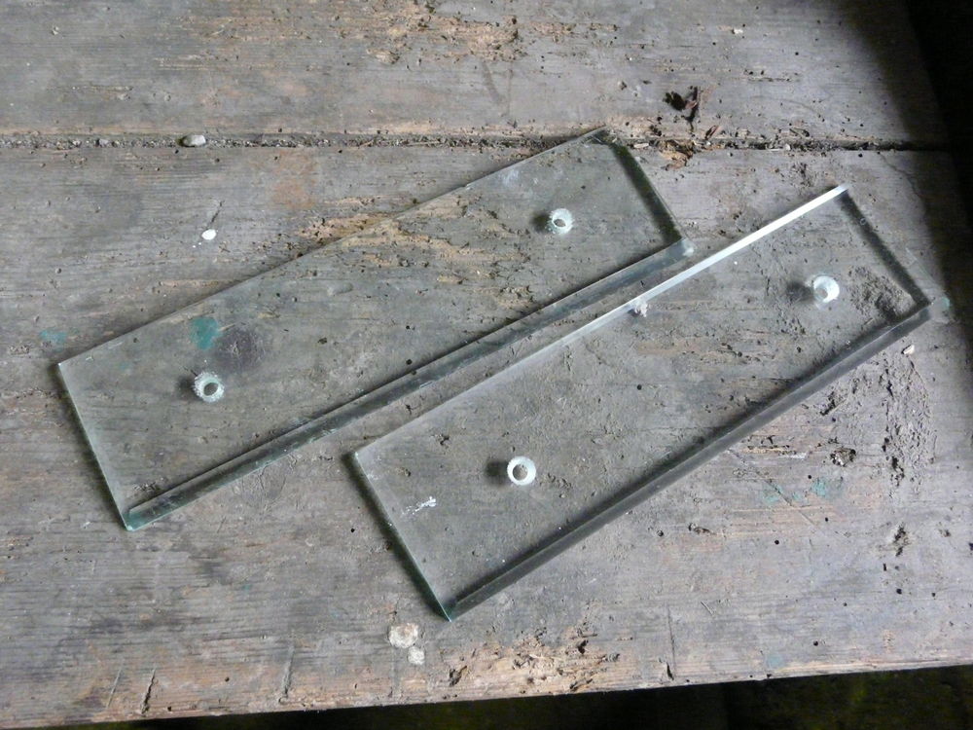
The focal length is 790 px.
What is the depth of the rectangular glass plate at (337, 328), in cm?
38.4
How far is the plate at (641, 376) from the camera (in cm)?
38.0
